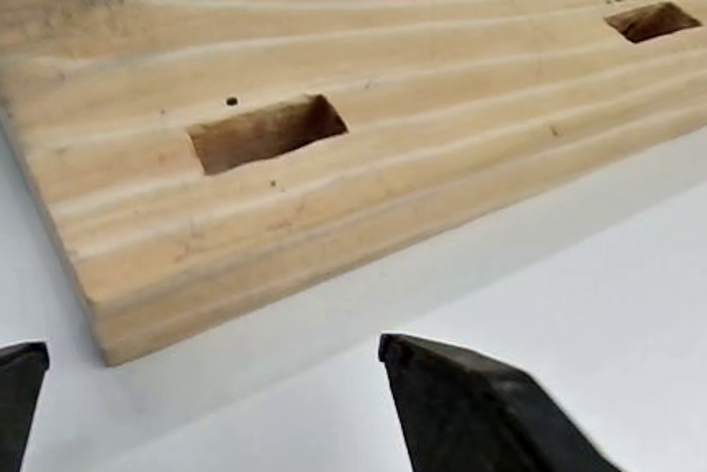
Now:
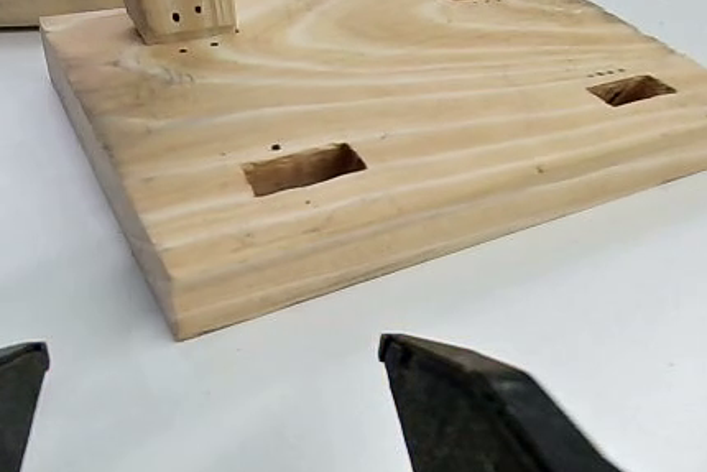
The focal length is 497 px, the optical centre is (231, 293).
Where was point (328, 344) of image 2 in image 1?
[420, 279]
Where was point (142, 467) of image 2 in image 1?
[229, 355]
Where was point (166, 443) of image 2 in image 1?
[254, 338]
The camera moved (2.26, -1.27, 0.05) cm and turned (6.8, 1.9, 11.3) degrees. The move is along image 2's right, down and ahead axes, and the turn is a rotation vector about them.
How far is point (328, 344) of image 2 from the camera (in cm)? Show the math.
In image 1: (420, 279)
Lens distortion: small
With the camera's turn undone = (420, 279) rotated by (-6.8, -1.9, -11.3) degrees = (401, 303)
Shift in x = 401 − 328 = 73 px
Pixels from centre = 401 − 231 = 170 px
Depth = (focal length × move right − pixels from centre × move ahead) / shift = (497 × 2.26 − 170 × 0.05) / 73 = (1123.22 − 8.5) / 73 = 1114.72 / 73 = 15.3 cm
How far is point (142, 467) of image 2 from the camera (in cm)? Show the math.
In image 1: (229, 355)
Lens distortion: small
With the camera's turn undone = (229, 355) rotated by (-6.8, -1.9, -11.3) degrees = (231, 417)
Shift in x = 231 − 142 = 89 px
Pixels from centre = 231 − 231 = 0 px
Depth = (focal length × move right − pixels from centre × move ahead) / shift = (497 × 2.26 − 0 × 0.05) / 89 = (1123.22 − 0) / 89 = 1123.22 / 89 = 12.6 cm
